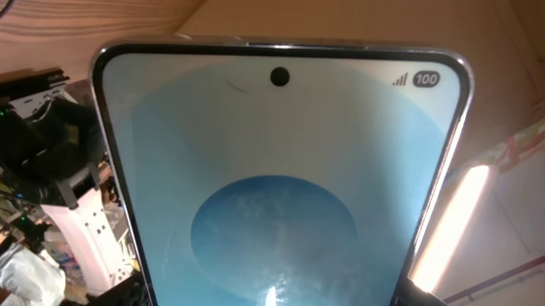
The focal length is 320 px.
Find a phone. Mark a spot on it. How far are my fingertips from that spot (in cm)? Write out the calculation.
Where the fingertips would meet: at (270, 288), depth ≈ 9.5 cm
Phone: at (280, 142), depth ≈ 6.6 cm
Ahead = object depth − fingertip depth = 6.6 − 9.5 = -2.9 cm
Right of the fingertips ≈ 0.2 cm
Down from the fingertips ≈ -4.1 cm
Total distance = √(ahead² + right² + down²) = √((-2.9)² + 0.2² + (-4.1)²) = 5.0 cm
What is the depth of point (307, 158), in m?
0.068
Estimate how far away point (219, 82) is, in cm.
6.0
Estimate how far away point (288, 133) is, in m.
0.065
